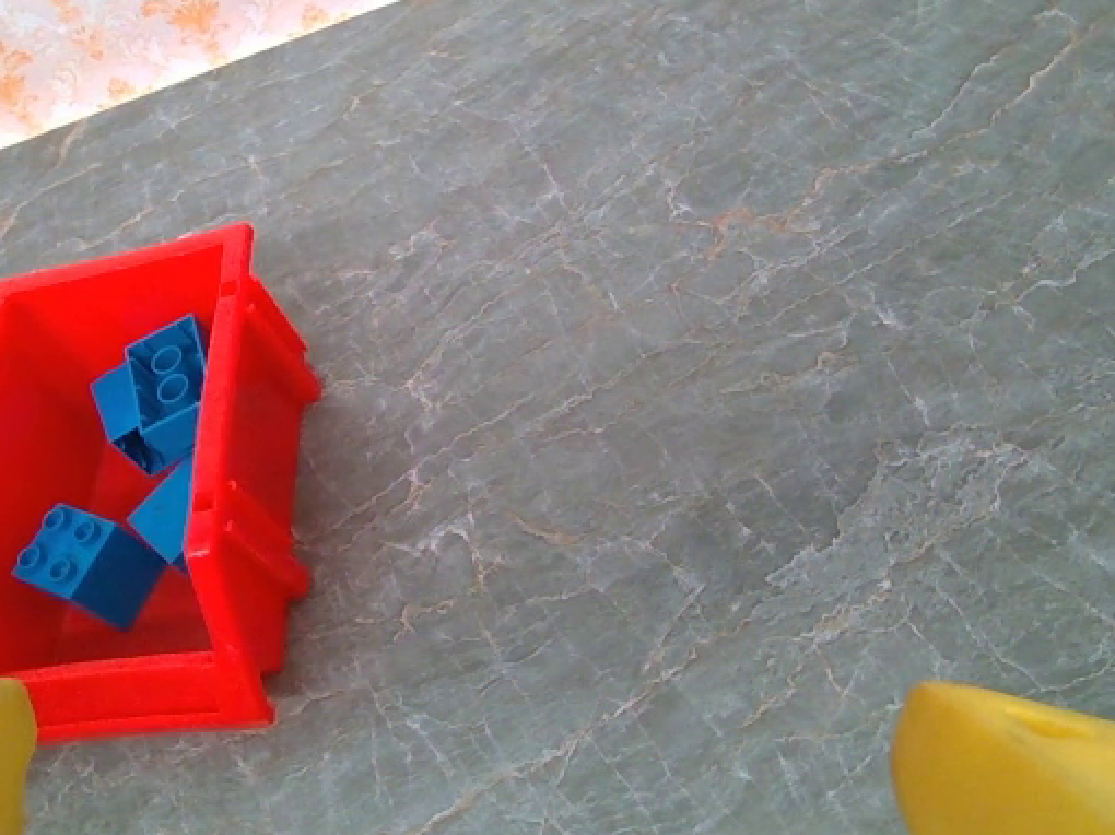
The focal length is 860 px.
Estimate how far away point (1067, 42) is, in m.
0.375
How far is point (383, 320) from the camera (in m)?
0.395
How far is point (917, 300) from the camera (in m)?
0.327
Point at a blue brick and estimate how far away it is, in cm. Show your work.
Location: (84, 560)
Edge pixels: (36, 536), (150, 591)
Span in pixels = √((150 - 36)² + (591 - 536)²) = 127 px
Physical span ≈ 4.8 cm
Distance from the camera = focal length × physical span / span in pixels = 860 × 4.8 / 127 = 32.5 cm
